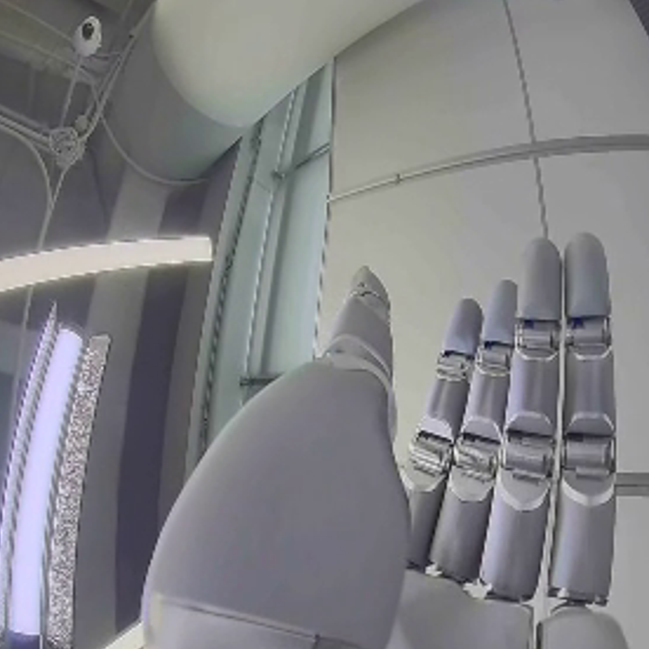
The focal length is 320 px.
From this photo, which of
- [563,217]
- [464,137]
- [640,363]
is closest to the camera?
[640,363]

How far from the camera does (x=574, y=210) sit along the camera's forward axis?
711 mm

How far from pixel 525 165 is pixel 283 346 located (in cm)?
117.5

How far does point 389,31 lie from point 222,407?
5.396 ft

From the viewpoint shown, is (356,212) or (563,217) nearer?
(563,217)

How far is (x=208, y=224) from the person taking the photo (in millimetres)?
1649

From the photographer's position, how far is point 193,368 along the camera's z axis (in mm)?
1486

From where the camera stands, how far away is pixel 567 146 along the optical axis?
736 millimetres

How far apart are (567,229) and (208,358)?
5.004 ft

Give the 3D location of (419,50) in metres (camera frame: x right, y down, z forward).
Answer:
(0.356, -0.920, 1.120)

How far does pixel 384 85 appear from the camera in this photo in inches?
47.76

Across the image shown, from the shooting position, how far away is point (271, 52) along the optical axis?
125.1cm

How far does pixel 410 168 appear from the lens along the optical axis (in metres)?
1.082

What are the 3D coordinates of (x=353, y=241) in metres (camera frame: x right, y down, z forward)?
(0.107, -0.255, 1.202)

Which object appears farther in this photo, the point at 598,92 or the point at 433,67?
the point at 433,67

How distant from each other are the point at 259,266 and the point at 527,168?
1.325 m

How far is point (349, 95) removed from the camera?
4.385ft

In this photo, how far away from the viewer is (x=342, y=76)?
138.9cm

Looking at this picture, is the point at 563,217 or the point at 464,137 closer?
the point at 563,217

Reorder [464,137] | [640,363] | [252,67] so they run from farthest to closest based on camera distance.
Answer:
[252,67] → [464,137] → [640,363]

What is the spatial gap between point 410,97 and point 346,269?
60.6cm

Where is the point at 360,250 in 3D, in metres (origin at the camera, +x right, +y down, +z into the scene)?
(0.131, -0.221, 1.175)

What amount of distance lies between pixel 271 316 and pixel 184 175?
0.909 metres
